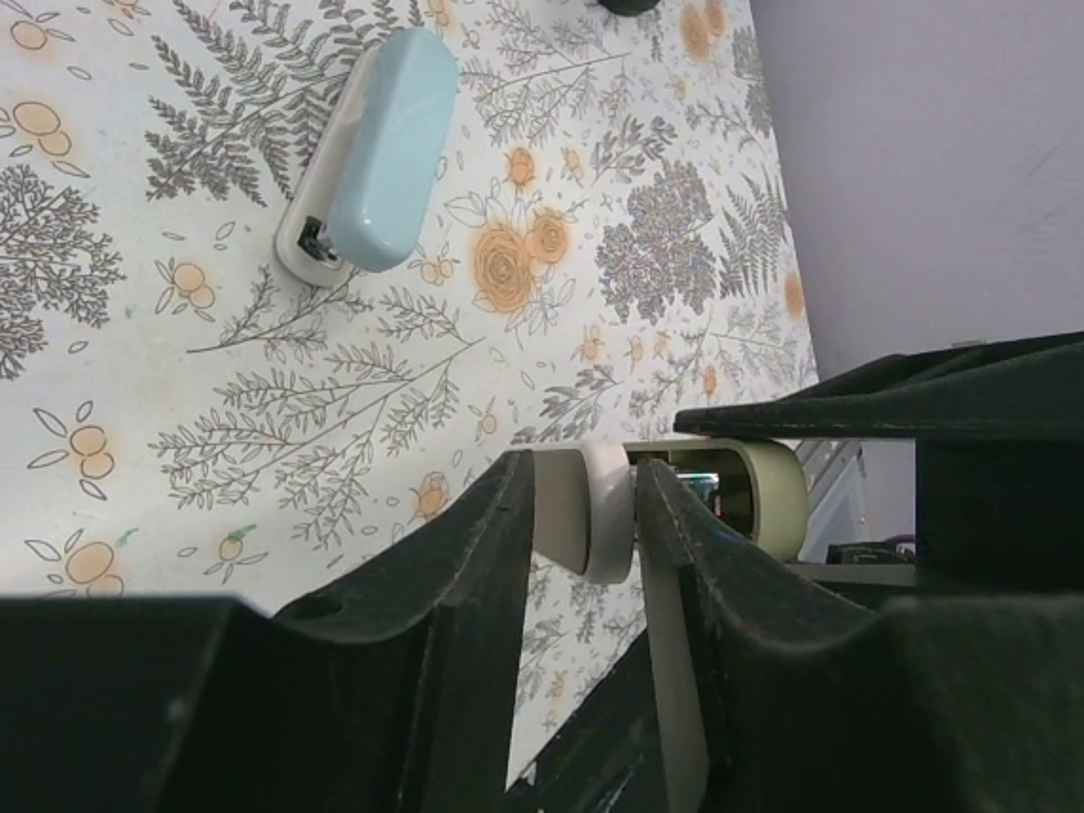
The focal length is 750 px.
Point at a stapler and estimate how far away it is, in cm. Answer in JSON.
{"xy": [355, 215], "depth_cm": 24.6}
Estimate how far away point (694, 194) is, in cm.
52.3
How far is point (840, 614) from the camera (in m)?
0.07
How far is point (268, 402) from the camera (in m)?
0.27
